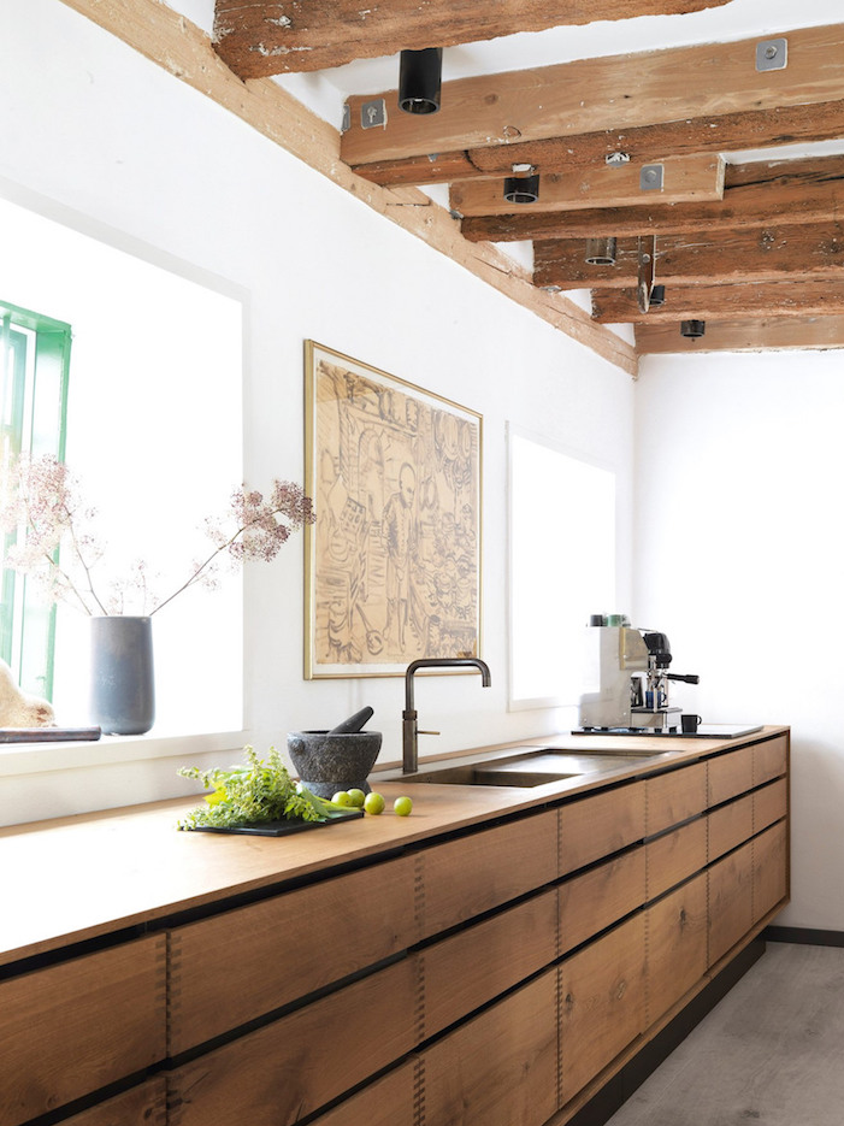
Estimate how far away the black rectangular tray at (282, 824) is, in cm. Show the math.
Edge pixels: (189, 832), (363, 810)
Real size ≈ 30.6 cm
Size in the image = √((363 − 189)² + (832 − 810)²) = 175 px
Focal length ≈ 1190 px
Distance = focal length × real size / size in the image = 1190 × 30.6 / 175 = 208.1 cm
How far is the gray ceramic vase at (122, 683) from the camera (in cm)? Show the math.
Edge pixels: (122, 615), (122, 735)
Real size ≈ 25.6 cm
Size in the image = 735 − 615 = 120 px
Distance = focal length × real size / size in the image = 1190 × 25.6 / 120 = 253.9 cm
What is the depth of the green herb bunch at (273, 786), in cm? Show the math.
Edge pixels: (190, 811), (359, 811)
Real size ≈ 30.2 cm
Size in the image = 359 − 190 = 169 px
Distance = focal length × real size / size in the image = 1190 × 30.2 / 169 = 212.7 cm
